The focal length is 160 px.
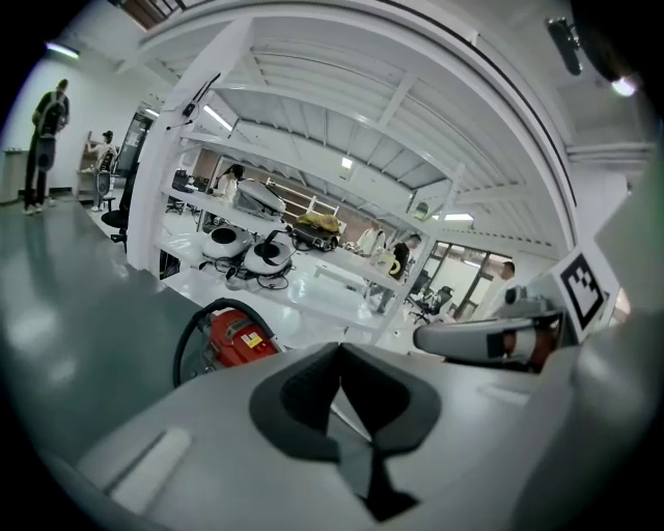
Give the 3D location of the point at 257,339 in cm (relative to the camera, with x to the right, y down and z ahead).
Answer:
(-28.5, 27.5, 51.0)

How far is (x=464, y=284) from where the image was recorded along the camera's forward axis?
149.45 inches

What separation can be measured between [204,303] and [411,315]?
14.048ft

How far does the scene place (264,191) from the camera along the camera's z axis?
105.1cm

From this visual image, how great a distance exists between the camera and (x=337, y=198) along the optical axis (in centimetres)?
137.8

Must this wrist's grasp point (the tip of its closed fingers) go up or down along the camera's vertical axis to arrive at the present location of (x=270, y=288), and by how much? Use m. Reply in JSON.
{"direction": "down", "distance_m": 0.105}

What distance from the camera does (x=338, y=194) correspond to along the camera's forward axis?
1238 millimetres

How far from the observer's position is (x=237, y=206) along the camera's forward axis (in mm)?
1020

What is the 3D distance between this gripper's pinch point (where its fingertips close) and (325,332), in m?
1.566

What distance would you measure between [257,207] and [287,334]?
1073mm

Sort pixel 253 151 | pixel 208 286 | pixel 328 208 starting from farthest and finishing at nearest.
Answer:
1. pixel 328 208
2. pixel 208 286
3. pixel 253 151

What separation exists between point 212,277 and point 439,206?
223.1 centimetres

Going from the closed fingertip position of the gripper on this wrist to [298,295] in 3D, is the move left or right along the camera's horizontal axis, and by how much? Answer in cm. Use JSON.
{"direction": "left", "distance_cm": 27.1}

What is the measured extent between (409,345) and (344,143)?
9.605ft

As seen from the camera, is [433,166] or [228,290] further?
[228,290]

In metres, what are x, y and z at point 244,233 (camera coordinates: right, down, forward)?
(-0.721, -0.246, 1.128)

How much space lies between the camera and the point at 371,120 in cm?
70.8

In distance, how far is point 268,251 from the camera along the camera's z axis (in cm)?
101.3

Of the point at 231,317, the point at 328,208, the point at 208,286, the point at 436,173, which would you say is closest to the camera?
the point at 231,317

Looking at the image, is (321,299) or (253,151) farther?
(321,299)

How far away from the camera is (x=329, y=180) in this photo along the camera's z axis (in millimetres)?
802

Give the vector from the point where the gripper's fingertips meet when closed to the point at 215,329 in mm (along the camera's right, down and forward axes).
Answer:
(-427, 172, 337)

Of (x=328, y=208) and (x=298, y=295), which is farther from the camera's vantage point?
(x=328, y=208)

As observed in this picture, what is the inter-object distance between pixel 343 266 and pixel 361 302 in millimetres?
640

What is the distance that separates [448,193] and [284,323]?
5.566 feet

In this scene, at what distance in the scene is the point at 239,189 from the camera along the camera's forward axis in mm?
971

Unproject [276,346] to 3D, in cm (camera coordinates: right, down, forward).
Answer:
(-21.5, 30.0, 51.4)
